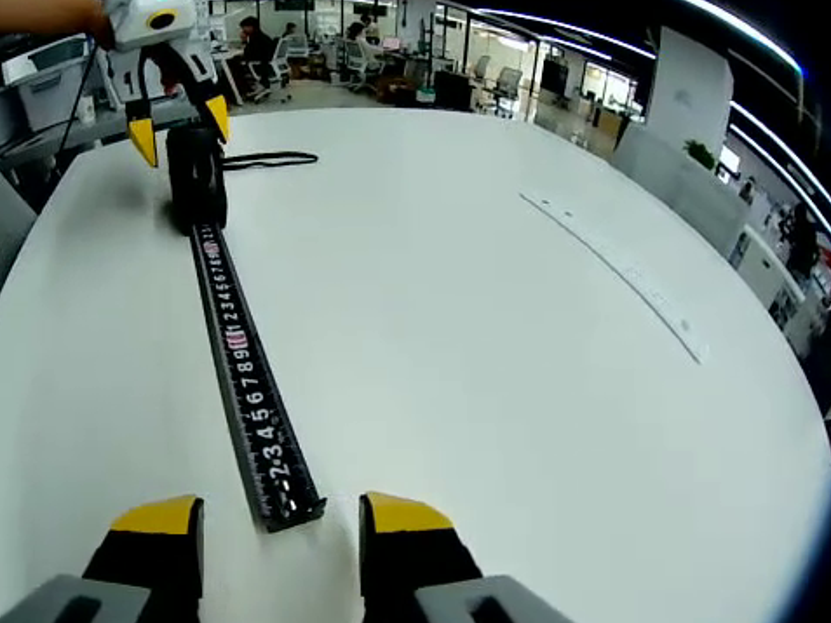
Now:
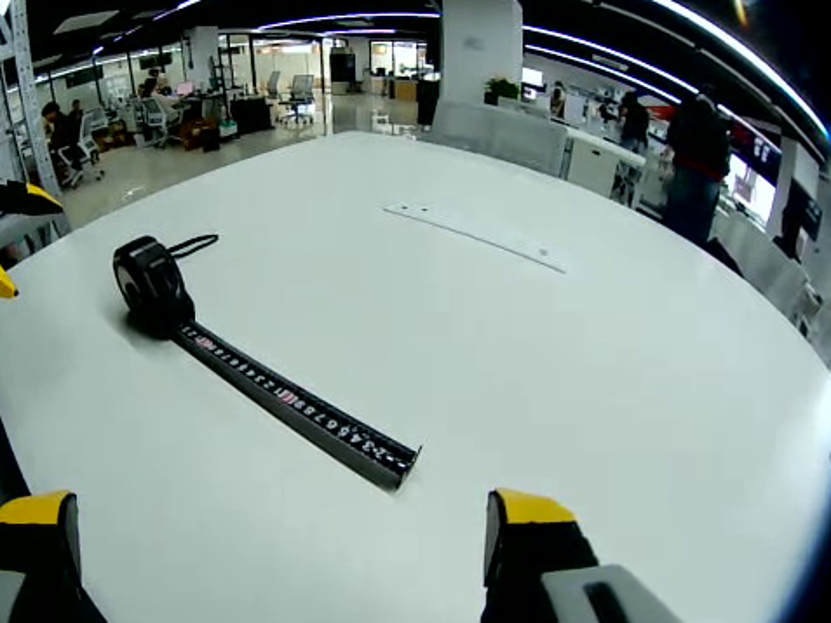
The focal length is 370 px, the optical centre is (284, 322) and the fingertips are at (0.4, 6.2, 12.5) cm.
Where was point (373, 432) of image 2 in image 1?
[292, 438]
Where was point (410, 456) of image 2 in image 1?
[312, 502]
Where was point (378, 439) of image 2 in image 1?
[291, 451]
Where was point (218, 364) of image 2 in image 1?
[204, 274]
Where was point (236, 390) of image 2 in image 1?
[201, 308]
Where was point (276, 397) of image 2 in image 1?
[223, 333]
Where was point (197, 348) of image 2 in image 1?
[200, 252]
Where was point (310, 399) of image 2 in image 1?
[257, 355]
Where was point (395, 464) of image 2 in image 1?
[286, 498]
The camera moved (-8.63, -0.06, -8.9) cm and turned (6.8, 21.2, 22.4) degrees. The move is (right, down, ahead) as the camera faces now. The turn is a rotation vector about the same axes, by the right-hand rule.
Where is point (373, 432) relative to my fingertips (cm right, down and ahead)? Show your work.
Match in image 1: (292, 438)
Lens distortion: small
Corrected for the turn = (292, 438) rotated by (-6.8, -21.2, -22.4) degrees = (209, 508)
Shift in x = 209 - 373 = -164 px
Pixels from centre = 209 - 284 = -75 px
Depth = (focal length * move right - pixels from centre * move ahead) / shift = (370 * (-8.63) - (-75) * (-8.9)) / (-164) = (-3193.1 - 667.5) / (-164) = -3860.6 / (-164) = 23.5 cm
Right of the camera ~ 6.0 cm
Down from the camera ~ 7.4 cm
Offset = (right, down, depth) - fingertips = (6.0, 7.4, 23.5) - (0.4, 6.2, 12.5) = (5.6, 1.2, 11.0) cm
Between the fingers? no
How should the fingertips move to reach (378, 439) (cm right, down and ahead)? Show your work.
Match in image 1: (291, 451)
Lens distortion: small
Corrected for the turn = (291, 451) rotated by (-6.8, -21.2, -22.4) degrees = (213, 522)
Shift in x = 213 - 378 = -165 px
Pixels from centre = 213 - 284 = -71 px
Depth = (focal length * move right - pixels from centre * move ahead) / shift = (370 * (-8.63) - (-71) * (-8.9)) / (-165) = (-3193.1 - 631.9) / (-165) = -3825 / (-165) = 23.2 cm
Right of the camera ~ 6.3 cm
Down from the camera ~ 7.8 cm
Offset = (right, down, depth) - fingertips = (6.3, 7.8, 23.2) - (0.4, 6.2, 12.5) = (5.9, 1.6, 10.7) cm
Between the fingers? no
